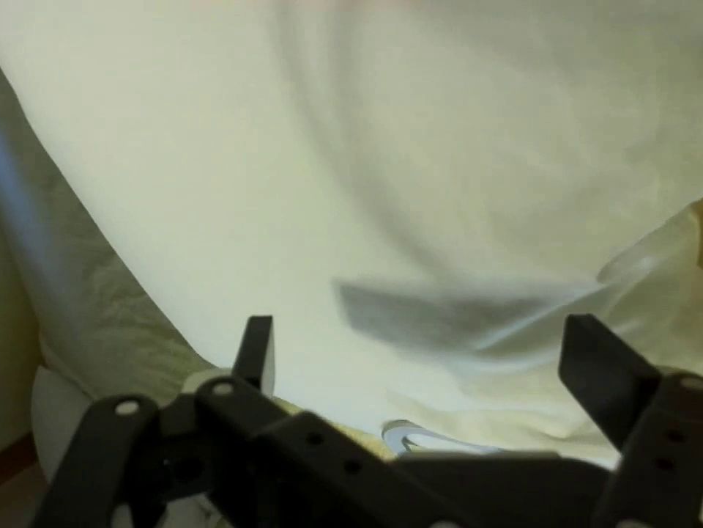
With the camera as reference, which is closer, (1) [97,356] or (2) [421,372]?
(2) [421,372]

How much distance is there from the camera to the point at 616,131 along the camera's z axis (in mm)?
146

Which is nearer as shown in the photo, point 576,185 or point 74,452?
point 74,452

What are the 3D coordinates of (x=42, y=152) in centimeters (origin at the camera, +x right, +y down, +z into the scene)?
(-48.5, -17.5, 81.6)

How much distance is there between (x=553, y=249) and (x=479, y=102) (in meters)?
0.049

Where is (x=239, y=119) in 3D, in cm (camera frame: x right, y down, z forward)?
(-3.7, -4.8, 17.6)

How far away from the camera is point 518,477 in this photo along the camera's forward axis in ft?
0.302

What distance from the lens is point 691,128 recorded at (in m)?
0.152

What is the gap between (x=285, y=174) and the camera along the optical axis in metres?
0.179

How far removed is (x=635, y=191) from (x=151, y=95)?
16.1 centimetres

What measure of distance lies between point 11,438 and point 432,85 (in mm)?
1625

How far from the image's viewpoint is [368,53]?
14.3cm

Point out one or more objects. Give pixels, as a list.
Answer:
- hanger (392, 431)

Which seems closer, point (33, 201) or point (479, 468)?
point (479, 468)

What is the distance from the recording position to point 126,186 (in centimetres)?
23.7

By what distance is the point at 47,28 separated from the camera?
203 mm

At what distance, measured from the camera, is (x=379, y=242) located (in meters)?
0.176
